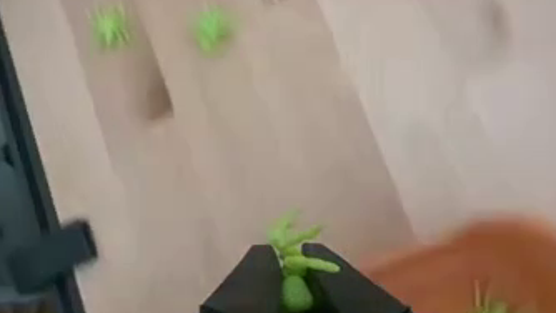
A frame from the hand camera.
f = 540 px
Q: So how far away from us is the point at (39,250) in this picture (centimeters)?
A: Approx. 33.5 cm
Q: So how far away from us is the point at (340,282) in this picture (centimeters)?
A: Approx. 8.7 cm
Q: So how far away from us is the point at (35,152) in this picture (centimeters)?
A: Approx. 34.9 cm
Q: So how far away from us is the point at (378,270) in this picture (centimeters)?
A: Approx. 25.9 cm
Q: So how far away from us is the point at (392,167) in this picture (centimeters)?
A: Approx. 28.7 cm
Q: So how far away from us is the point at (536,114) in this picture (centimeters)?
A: Approx. 27.1 cm
